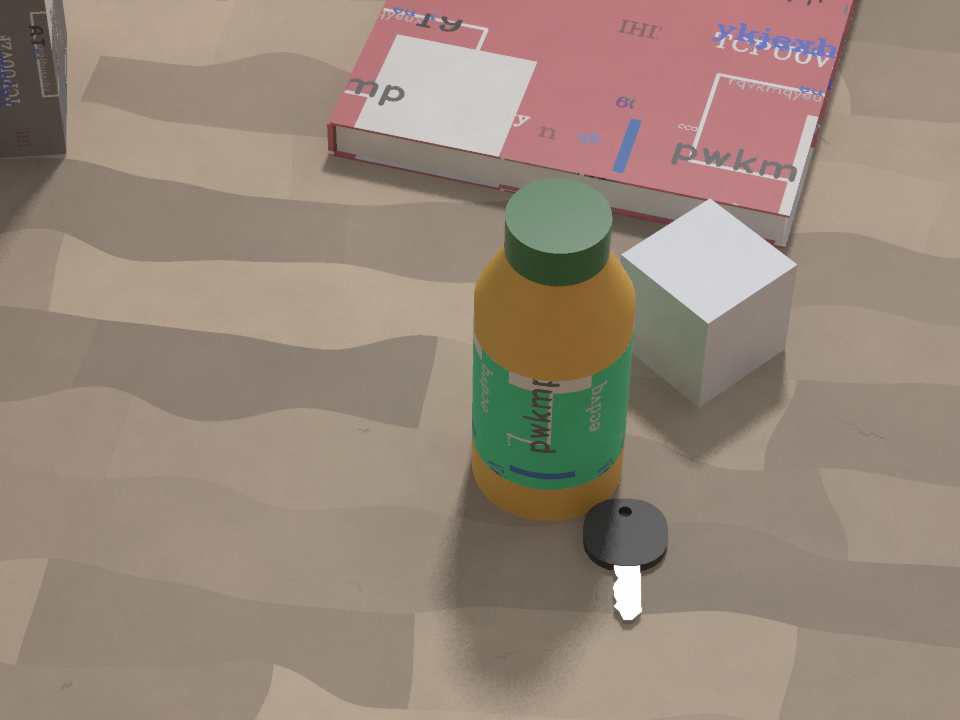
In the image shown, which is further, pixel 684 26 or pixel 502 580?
pixel 684 26

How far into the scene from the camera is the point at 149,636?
76.3 centimetres

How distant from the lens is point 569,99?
35.38 inches

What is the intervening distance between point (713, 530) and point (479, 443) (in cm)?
7.6

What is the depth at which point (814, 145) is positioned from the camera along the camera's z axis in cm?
90.6

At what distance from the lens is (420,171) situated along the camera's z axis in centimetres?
89.5

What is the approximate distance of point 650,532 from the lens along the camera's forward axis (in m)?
0.787

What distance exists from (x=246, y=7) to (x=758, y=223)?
0.698 feet

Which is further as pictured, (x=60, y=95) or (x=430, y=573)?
(x=60, y=95)

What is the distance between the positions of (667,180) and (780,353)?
0.242 feet

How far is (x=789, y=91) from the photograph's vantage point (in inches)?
35.54

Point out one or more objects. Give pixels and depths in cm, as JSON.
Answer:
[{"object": "cube", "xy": [708, 301], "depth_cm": 80.3}, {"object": "key", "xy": [625, 547], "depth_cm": 78.3}]

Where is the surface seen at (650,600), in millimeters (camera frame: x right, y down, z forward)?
(50, 71, 774)

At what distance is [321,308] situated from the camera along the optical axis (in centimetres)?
85.2

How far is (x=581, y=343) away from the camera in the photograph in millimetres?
738

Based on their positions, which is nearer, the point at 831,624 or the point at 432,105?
the point at 831,624

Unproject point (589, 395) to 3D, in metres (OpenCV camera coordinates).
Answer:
(0.032, 0.010, 0.754)

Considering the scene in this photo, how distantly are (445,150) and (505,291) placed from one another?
15.8cm
